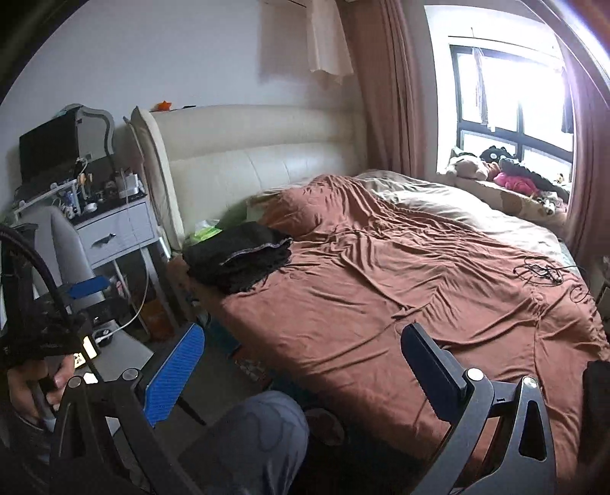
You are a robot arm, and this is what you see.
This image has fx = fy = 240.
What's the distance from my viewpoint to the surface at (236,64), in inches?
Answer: 40.4 in
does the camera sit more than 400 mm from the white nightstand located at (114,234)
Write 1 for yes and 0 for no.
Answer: 1
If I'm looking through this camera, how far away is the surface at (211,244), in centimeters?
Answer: 74.9 cm
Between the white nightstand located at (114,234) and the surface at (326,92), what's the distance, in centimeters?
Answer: 173.0 cm
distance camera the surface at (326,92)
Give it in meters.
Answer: 1.538 m
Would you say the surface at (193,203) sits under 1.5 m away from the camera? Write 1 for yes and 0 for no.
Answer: 1
